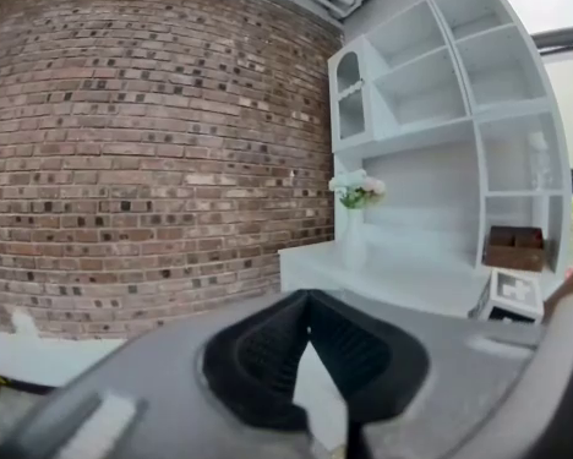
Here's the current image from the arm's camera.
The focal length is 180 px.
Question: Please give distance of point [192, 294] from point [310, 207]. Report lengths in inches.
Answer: 29.1 in

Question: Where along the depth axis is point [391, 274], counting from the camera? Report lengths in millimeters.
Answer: 508 mm

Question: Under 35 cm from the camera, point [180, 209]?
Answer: nope

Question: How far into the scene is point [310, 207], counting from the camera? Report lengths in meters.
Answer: 1.038 m

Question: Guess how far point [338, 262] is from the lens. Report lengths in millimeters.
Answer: 656 mm

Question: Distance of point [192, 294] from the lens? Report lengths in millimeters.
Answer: 786 mm

